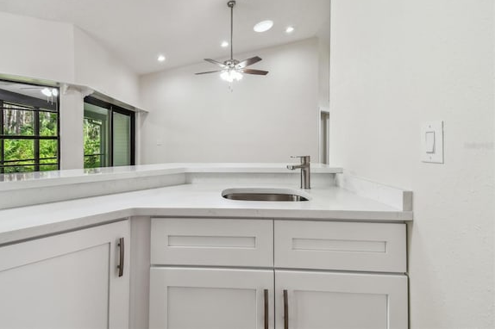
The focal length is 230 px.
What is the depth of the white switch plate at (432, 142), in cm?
67.1
